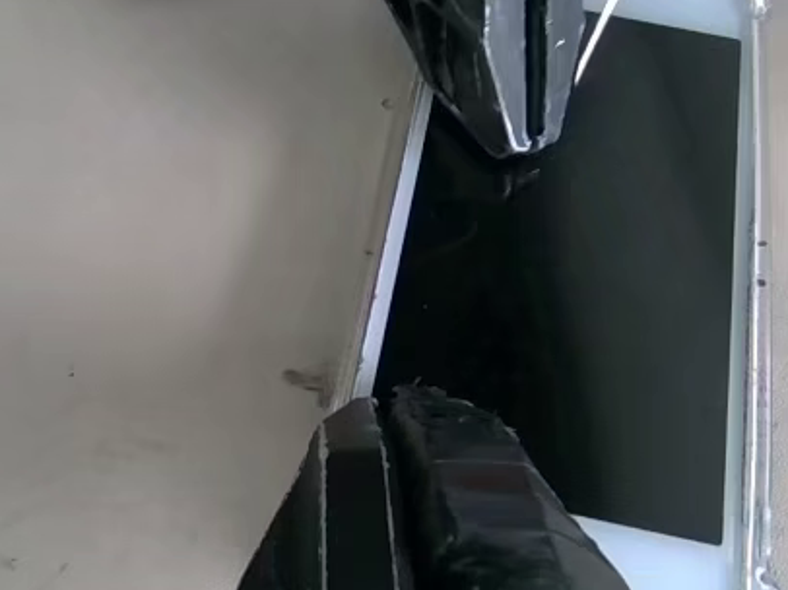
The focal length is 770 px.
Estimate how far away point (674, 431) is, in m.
0.10
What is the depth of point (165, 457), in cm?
10.2
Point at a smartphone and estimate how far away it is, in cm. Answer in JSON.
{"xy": [519, 282], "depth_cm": 10.5}
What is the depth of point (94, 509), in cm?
10.0
